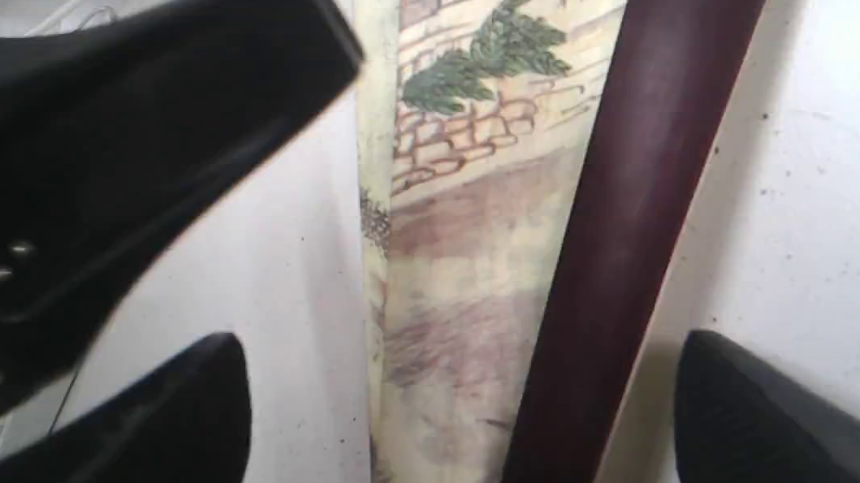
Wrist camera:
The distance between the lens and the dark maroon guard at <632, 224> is 12.9 cm.
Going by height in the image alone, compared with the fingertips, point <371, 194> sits higher.
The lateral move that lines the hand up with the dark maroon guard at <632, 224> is 3.1 cm right.
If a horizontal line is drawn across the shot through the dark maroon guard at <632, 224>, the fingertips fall below it.
